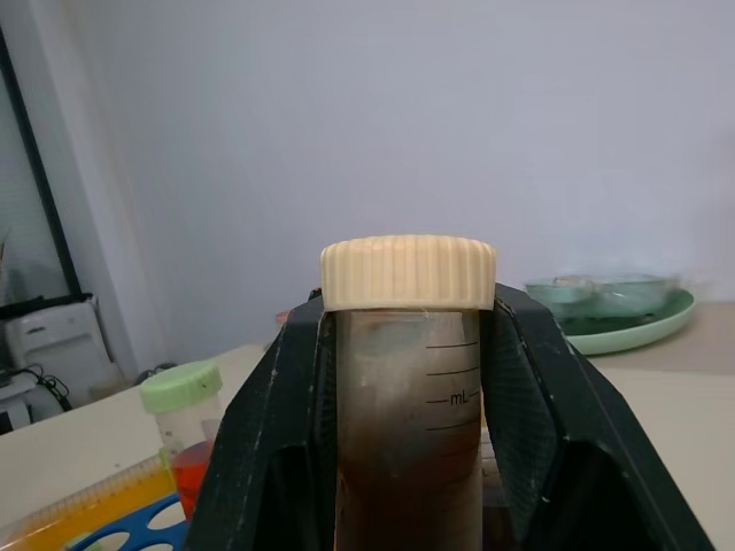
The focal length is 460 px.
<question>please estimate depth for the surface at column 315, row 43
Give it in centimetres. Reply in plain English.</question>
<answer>The surface at column 315, row 43 is at a depth of 79.3 cm.</answer>
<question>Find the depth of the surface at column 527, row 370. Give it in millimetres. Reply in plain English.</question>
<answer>The distance between the lens and the surface at column 527, row 370 is 67 mm.</answer>
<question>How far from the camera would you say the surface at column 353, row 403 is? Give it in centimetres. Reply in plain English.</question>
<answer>From where the picture was taken, the surface at column 353, row 403 is about 8.1 cm away.</answer>
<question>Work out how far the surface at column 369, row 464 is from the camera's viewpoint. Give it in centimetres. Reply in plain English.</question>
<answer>The surface at column 369, row 464 is at a depth of 8.0 cm.</answer>
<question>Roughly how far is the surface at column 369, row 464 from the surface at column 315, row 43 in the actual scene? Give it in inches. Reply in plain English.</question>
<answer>The 3D distance between the surface at column 369, row 464 and the surface at column 315, row 43 comes to 33.0 in.</answer>
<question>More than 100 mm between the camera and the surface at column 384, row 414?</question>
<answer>no</answer>
